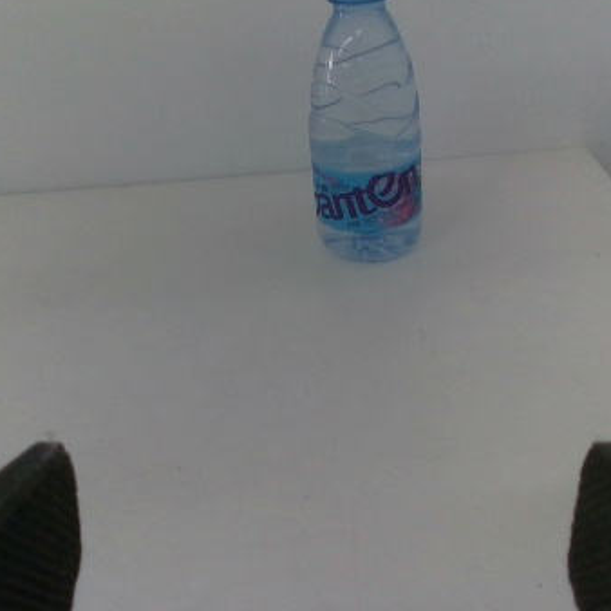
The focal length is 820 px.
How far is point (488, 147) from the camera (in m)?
0.624
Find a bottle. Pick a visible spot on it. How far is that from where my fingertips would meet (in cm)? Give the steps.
Where the fingertips would meet: at (327, 502), depth ≈ 11.9 cm
Bottle: at (364, 96), depth ≈ 44.3 cm
Ahead = object depth - fingertip depth = 44.3 - 11.9 = 32.4 cm
Right of the fingertips ≈ 3.8 cm
Down from the fingertips ≈ -13.3 cm
Total distance = √(ahead² + right² + down²) = √(32.4² + 3.8² + (-13.3)²) = 35.2 cm
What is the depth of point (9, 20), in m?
0.574
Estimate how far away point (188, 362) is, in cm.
42.7
